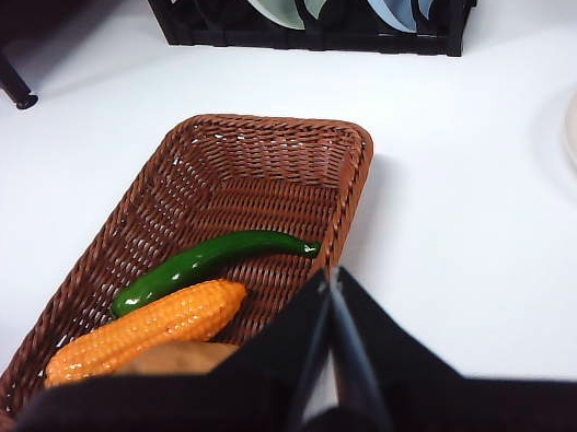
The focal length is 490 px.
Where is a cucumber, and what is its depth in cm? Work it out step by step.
Position in the image: (208, 263)
Opposite edges: (118, 292), (295, 237)
Size in pixels = √((295 - 118)² + (292 - 237)²) = 185 px
True size ≈ 13.6 cm
Depth = focal length × true size / size in pixels = 490 × 13.6 / 185 = 36.0 cm
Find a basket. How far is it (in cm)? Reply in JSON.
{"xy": [247, 159], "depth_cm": 46.1}
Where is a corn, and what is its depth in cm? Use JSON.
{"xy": [149, 333], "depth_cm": 32.3}
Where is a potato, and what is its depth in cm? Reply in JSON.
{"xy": [175, 361], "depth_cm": 28.5}
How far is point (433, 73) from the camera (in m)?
0.554
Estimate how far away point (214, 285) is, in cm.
35.0
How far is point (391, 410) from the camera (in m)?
0.067
